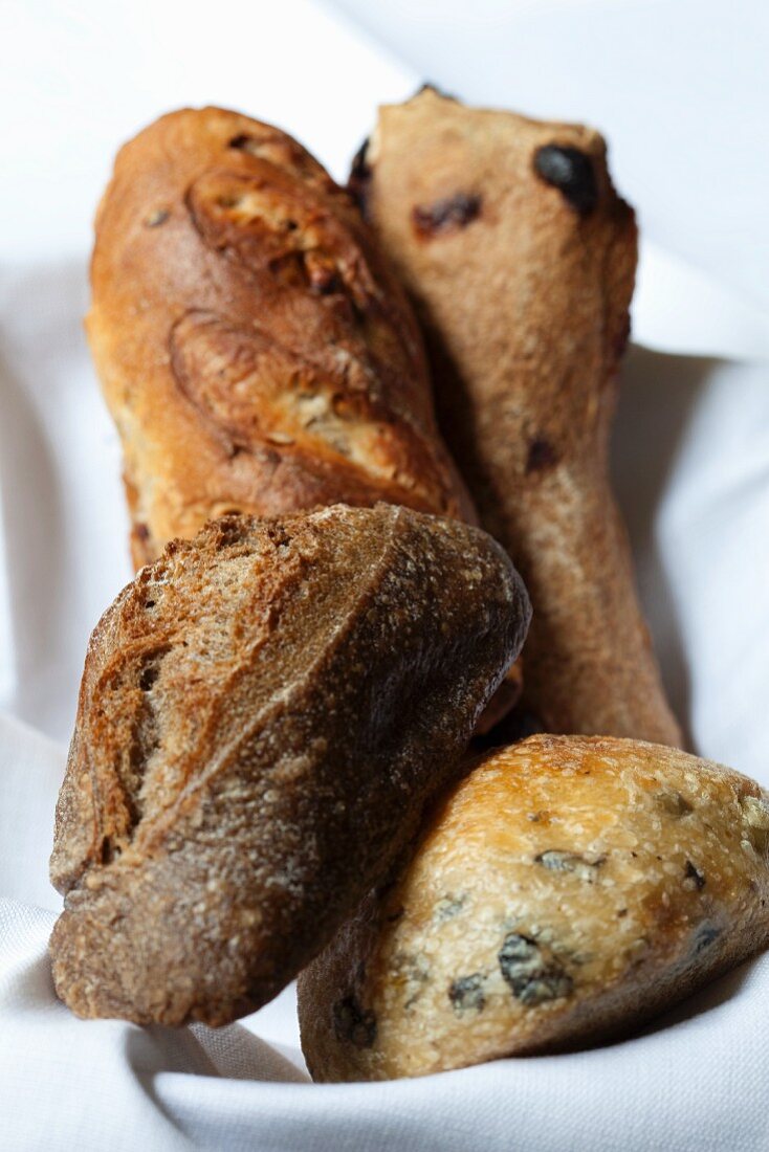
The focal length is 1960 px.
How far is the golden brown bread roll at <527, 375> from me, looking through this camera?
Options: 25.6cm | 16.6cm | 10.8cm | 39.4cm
39.4cm
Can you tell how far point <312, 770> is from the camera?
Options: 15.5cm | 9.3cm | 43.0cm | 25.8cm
25.8cm
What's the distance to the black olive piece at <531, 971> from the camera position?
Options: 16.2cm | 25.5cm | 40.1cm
25.5cm
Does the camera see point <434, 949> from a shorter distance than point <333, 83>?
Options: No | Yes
Yes
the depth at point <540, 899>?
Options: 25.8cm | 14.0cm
25.8cm
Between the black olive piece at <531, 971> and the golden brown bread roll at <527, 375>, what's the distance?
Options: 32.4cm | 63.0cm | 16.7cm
16.7cm
